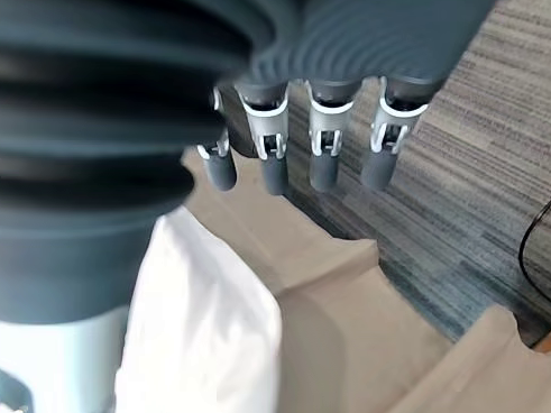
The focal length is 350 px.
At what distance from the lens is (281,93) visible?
0.134 m

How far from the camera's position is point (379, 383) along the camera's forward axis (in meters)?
0.402

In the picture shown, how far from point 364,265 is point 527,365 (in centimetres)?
23.6

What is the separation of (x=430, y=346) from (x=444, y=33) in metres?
0.466

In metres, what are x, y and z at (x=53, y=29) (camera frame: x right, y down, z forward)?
(-0.028, -0.022, 0.047)

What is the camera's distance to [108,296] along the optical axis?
75 mm

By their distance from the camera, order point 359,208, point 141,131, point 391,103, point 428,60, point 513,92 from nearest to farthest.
point 141,131
point 428,60
point 391,103
point 513,92
point 359,208

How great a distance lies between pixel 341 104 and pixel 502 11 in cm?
67.2

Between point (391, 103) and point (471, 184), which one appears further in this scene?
point (471, 184)

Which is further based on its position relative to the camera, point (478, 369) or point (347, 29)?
point (478, 369)

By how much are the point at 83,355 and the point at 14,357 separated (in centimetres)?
1.5

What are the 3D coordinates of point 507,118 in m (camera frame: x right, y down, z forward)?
(0.394, -0.147, 0.629)

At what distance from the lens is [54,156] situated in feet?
0.185

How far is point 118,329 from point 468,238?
0.719 metres

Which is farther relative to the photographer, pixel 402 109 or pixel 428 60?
pixel 402 109

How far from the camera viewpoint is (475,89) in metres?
0.662

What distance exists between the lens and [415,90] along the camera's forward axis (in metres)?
0.109

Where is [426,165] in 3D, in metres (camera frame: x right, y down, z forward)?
(0.302, -0.080, 0.725)

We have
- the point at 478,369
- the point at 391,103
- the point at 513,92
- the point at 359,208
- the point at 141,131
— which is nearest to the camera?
the point at 141,131

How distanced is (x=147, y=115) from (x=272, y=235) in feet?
1.529

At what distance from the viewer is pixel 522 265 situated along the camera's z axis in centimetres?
59.4

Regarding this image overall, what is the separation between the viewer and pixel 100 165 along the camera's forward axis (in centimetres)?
6.1

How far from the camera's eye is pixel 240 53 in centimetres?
6.5
